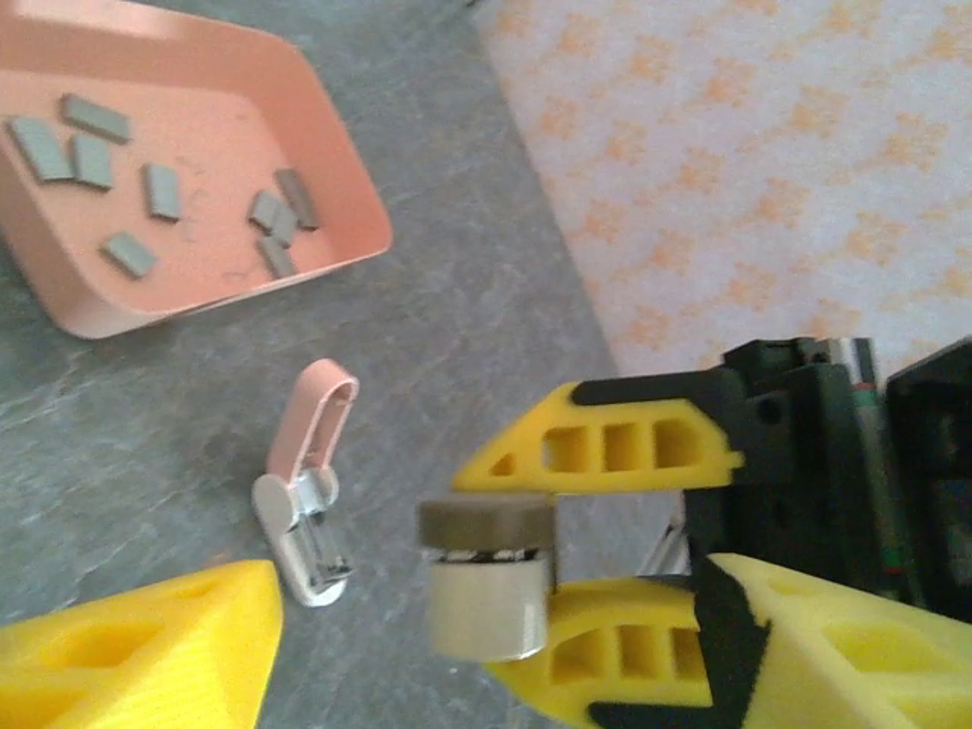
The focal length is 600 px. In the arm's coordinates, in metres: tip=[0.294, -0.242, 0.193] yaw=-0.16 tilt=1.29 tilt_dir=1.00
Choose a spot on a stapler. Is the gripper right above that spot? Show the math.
Stapler: pixel (306, 509)
Going straight down, the gripper lands at: (18, 689)
Gap right in the image: about 0.075 m
Gap up in the image: about 0.077 m
Image right, in the arm's axes = (cos(yaw), sin(yaw)) = (cos(-0.16), sin(-0.16)) = (0.987, -0.159)
Image up, in the arm's axes = (-sin(yaw), cos(yaw)) = (0.159, 0.987)
Move = gap right * image right + gap up * image up = 0.075 * (0.987, -0.159) + 0.077 * (0.159, 0.987) = (0.086, 0.064) m
New position = tip + move = (0.294, -0.242) + (0.086, 0.064) = (0.380, -0.178) m
Distance to move = sqrt(0.086^2 + 0.064^2) = 0.107 m
Lined up (within 0.02 m)? 0.107 >= 0.02, so no
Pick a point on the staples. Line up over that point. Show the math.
Staples: pixel (91, 160)
Going straight down, the gripper lands at: (18, 689)
Gap right in the image: about -0.058 m, after correcting for the viewing angle (in raw pixels, the point is right of the landing spot)
Gap up in the image: about 0.193 m
Image right, in the arm's axes = (cos(yaw), sin(yaw)) = (cos(-0.16), sin(-0.16)) = (0.987, -0.159)
Image up, in the arm's axes = (-sin(yaw), cos(yaw)) = (0.159, 0.987)
Move = gap right * image right + gap up * image up = -0.058 * (0.987, -0.159) + 0.193 * (0.159, 0.987) = (-0.027, 0.200) m
New position = tip + move = (0.294, -0.242) + (-0.027, 0.200) = (0.267, -0.042) m
Distance to move = sqrt((-0.027)^2 + 0.200^2) = 0.202 m
Lined up before moving (within 0.02 m)? 0.202 >= 0.02, so no
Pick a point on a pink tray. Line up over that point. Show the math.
Pink tray: pixel (342, 199)
Going straight down, the gripper lands at: (18, 689)
Gap right in the image: about 0.052 m
Gap up in the image: about 0.259 m
Image right, in the arm's axes = (cos(yaw), sin(yaw)) = (cos(-0.16), sin(-0.16)) = (0.987, -0.159)
Image up, in the arm's axes = (-sin(yaw), cos(yaw)) = (0.159, 0.987)
Move = gap right * image right + gap up * image up = 0.052 * (0.987, -0.159) + 0.259 * (0.159, 0.987) = (0.093, 0.247) m
New position = tip + move = (0.294, -0.242) + (0.093, 0.247) = (0.387, 0.005) m
Distance to move = sqrt(0.093^2 + 0.247^2) = 0.264 m
Lined up before moving (within 0.02 m)? 0.264 >= 0.02, so no
